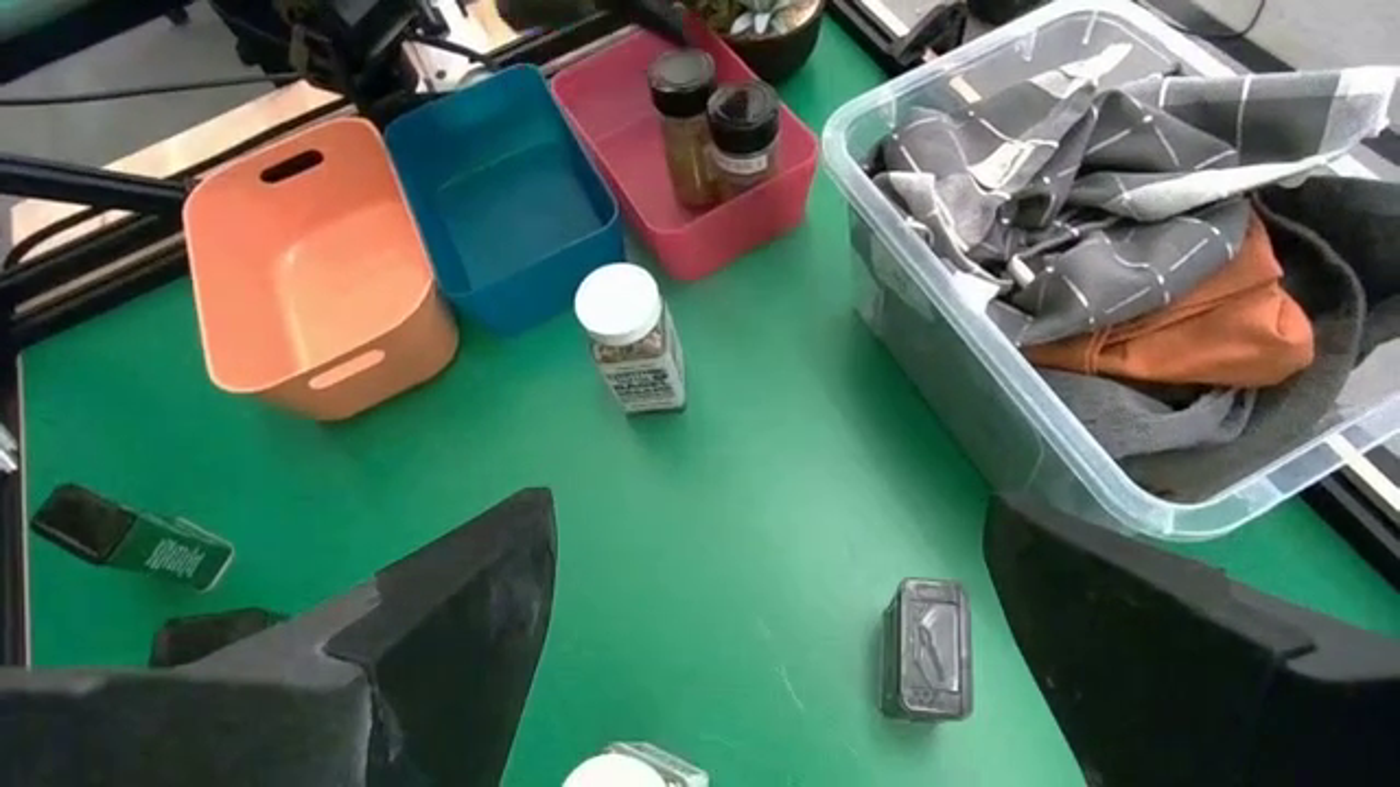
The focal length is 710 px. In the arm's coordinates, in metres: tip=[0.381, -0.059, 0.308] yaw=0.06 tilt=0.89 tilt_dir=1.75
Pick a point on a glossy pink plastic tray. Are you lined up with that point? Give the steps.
Glossy pink plastic tray: at (696, 241)
Spot straight below the gripper: (813, 719)
Gap right in the picture ≈ -0.056 m
Gap up in the picture ≈ 0.284 m
Picture right, in the arm's axes = (cos(yaw), sin(yaw)) = (cos(0.06), sin(0.06)) = (0.998, 0.060)
Picture up, in the arm's axes = (-sin(yaw), cos(yaw)) = (-0.060, 0.998)
Move = gap right * picture right + gap up * picture up = -0.056 * (0.998, 0.060) + 0.284 * (-0.060, 0.998) = (-0.073, 0.280) m
New position = tip + move = (0.381, -0.059) + (-0.073, 0.280) = (0.308, 0.221) m
Length of the move = sqrt((-0.073)^2 + 0.280^2) = 0.289 m
Lined up (within 0.02 m)? 0.289 >= 0.02, so no
